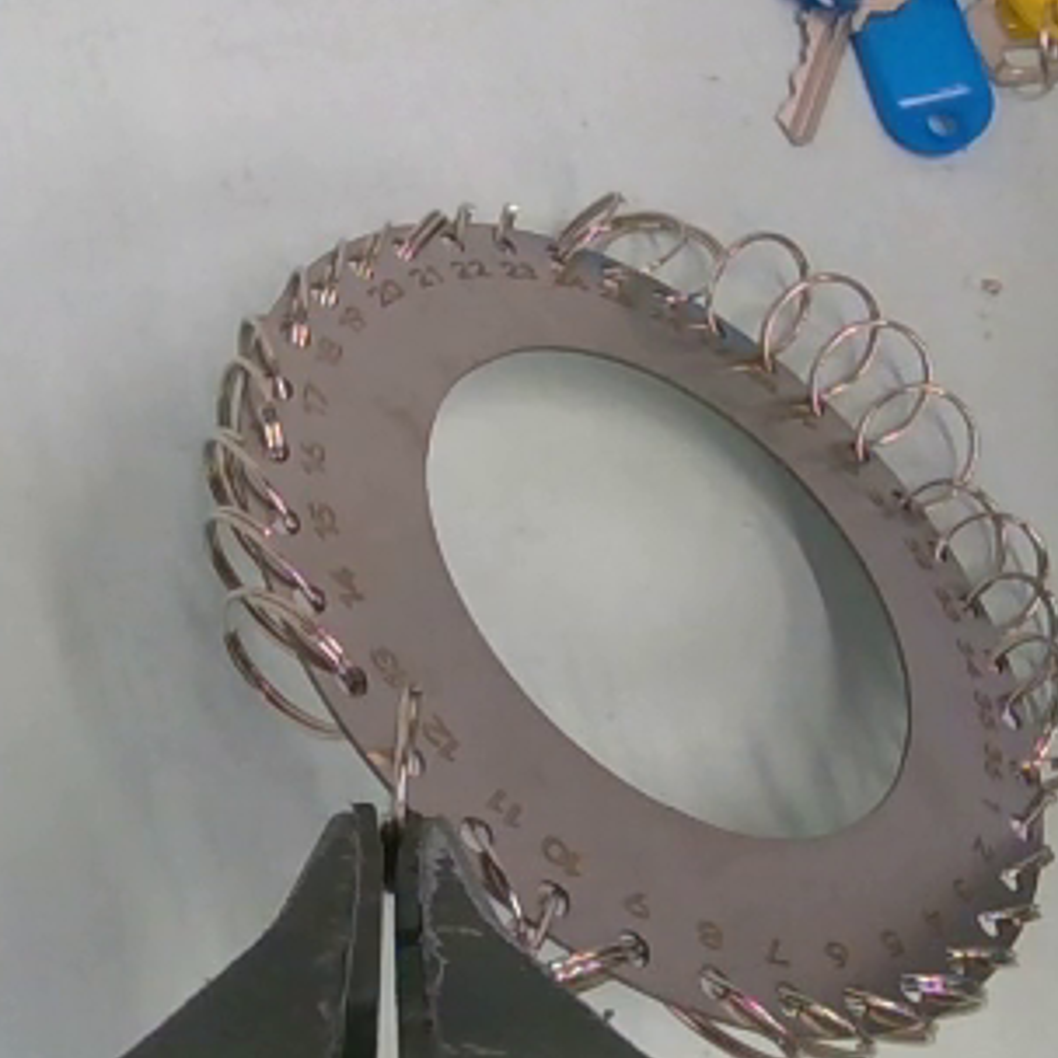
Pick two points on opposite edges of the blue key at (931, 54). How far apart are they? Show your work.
Real size ~ 2.2 cm
Endpoints: (868, 76), (971, 42)
Size in the image = sqrt((971 - 868)**2 + (76 - 42)**2) = 108 px
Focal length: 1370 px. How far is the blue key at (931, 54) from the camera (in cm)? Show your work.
Depth = focal length * real size / size in the image = 1370 * 2.2 / 108 = 27.9 cm
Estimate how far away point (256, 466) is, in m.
0.181
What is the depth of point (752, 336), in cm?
25.1
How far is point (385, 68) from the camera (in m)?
0.252
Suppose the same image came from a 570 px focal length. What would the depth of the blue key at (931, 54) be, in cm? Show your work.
Depth = focal length * real size / size in the image = 570 * 2.2 / 108 = 11.6 cm
